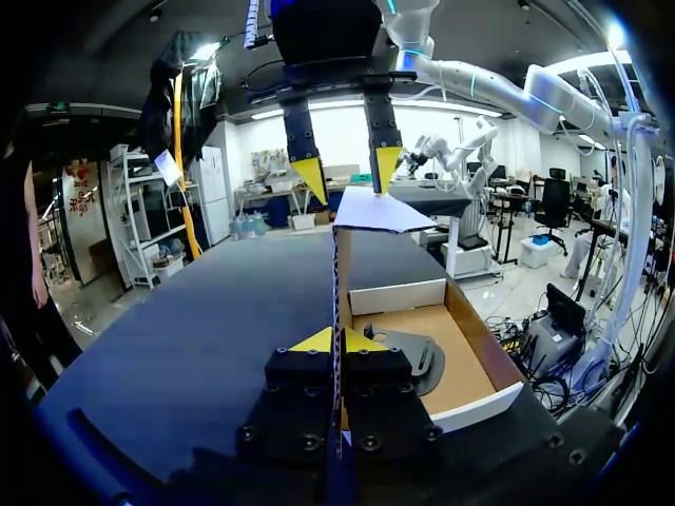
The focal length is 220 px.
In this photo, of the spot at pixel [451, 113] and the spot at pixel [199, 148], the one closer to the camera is the spot at pixel [199, 148].
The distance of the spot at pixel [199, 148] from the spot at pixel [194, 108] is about 254 mm.
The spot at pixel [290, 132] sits 144 mm from the camera.
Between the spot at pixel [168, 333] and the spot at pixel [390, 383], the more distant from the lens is the spot at pixel [168, 333].
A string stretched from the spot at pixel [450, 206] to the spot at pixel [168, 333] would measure 1502 mm.
